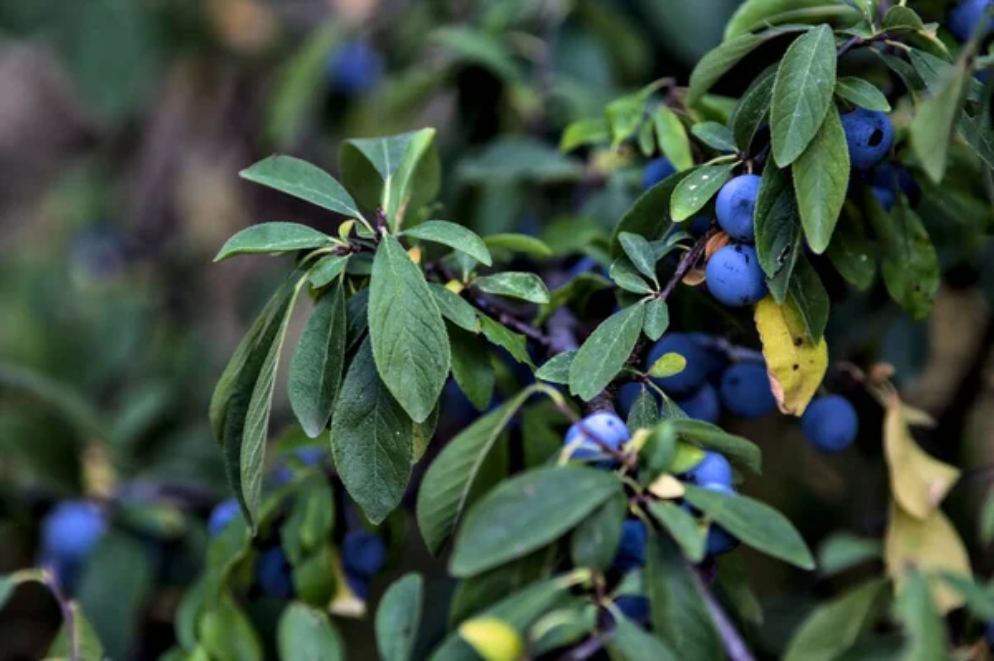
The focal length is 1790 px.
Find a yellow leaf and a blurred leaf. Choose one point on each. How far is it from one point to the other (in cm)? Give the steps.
Yellow leaf: at (913, 466), depth ≈ 37.5 cm
Blurred leaf: at (371, 439), depth ≈ 32.1 cm
Offset across the image ≈ 11.0 cm
Depth offset = 37.5 - 32.1 = 5.4 cm
Straight-line distance = sqrt(offset across the image^2 + depth offset^2) = sqrt(11.0^2 + 5.4^2) = 12.3 cm
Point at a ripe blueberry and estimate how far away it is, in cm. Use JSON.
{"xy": [738, 207], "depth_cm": 31.9}
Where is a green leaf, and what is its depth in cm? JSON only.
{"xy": [250, 398], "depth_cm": 33.1}
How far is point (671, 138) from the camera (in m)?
0.362
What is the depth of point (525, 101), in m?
0.498
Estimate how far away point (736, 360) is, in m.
0.373
